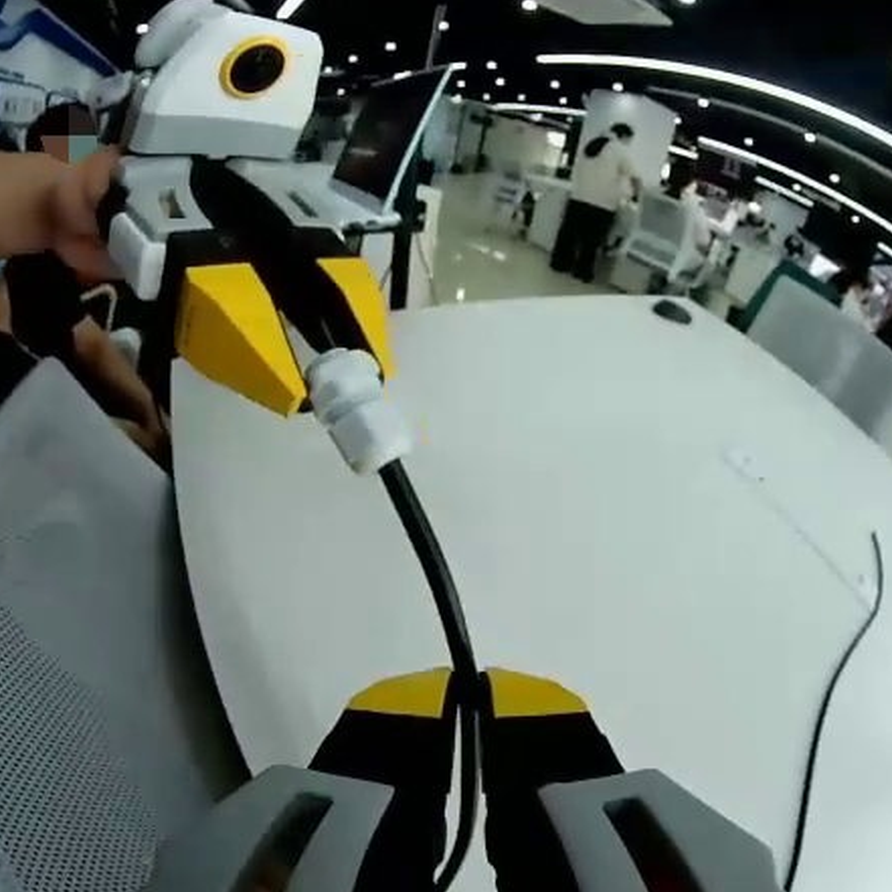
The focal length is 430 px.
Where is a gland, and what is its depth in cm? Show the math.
Position in the image: (354, 415)
Opposite edges: (322, 424), (387, 396)
Size in the image = sqrt((387 - 322)^2 + (424 - 396)^2) = 71 px
Physical size ≈ 1.8 cm
Depth = focal length * physical size / size in the image = 430 * 1.8 / 71 = 10.9 cm
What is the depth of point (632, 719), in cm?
23.4
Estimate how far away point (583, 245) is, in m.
3.157
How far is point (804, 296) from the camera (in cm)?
76.4
